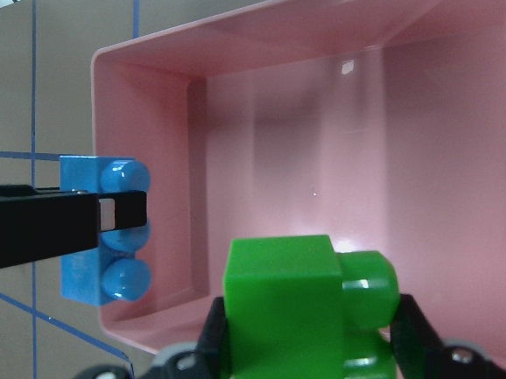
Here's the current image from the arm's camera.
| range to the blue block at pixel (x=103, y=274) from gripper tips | 16cm. |
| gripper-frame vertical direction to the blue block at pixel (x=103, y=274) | Down. |
